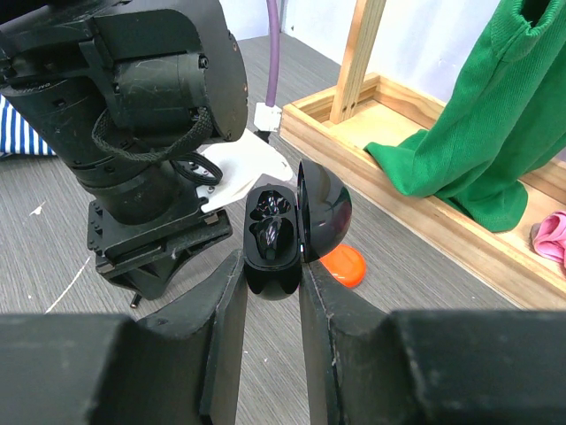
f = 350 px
Input: depth check: the point at column 290, row 178 beyond the point at column 147, row 150?
a) No
b) Yes
Output: b)
Input: depth check: the point at column 506, row 71 beyond the point at column 418, row 371?
a) No
b) Yes
Output: b)
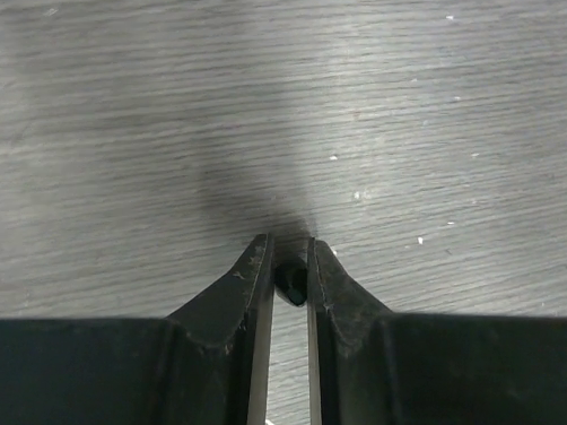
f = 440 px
Input: depth check: the point at column 302, row 362 beyond the point at column 448, row 152?
a) No
b) Yes
Output: b)
Input: depth check: the point at column 381, row 24 beyond the point at column 393, row 163?
a) Yes
b) No
Output: b)
